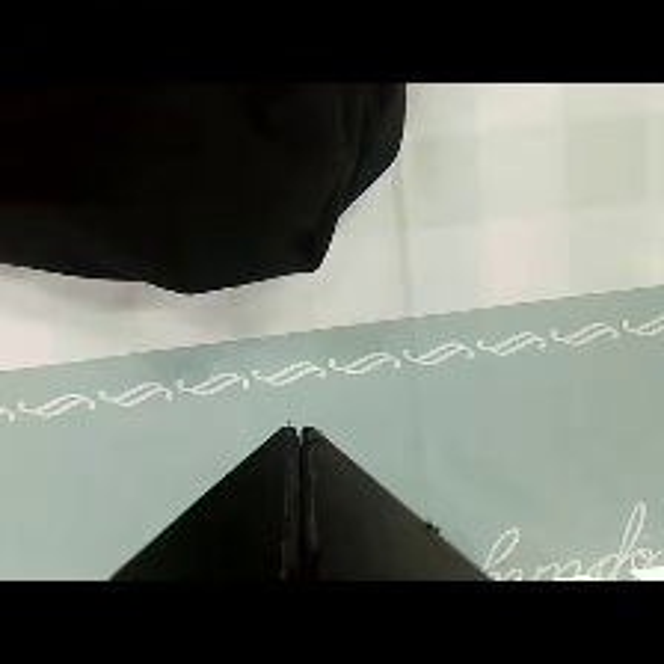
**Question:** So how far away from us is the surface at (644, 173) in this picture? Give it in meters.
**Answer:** 0.327 m

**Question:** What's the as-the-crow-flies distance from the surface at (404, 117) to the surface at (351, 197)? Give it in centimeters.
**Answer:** 4.2 cm

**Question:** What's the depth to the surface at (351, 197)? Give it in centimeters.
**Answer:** 31.2 cm

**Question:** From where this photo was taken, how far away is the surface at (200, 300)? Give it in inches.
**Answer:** 12.7 in

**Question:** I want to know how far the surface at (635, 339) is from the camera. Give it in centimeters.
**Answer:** 33.9 cm

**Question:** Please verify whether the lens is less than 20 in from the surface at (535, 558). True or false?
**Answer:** true

